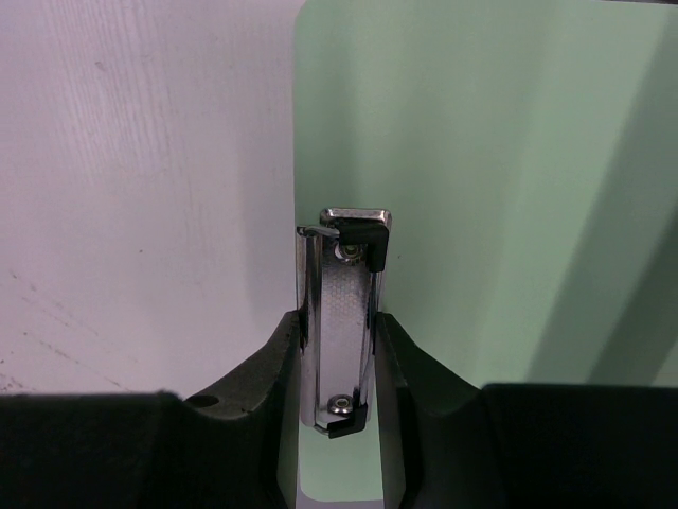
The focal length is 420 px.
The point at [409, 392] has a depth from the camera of three inches.
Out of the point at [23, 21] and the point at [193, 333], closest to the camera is the point at [23, 21].
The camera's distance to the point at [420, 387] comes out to three inches.
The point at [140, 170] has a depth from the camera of ten inches.
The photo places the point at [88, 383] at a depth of thirteen inches.
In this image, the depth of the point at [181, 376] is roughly thirteen inches.
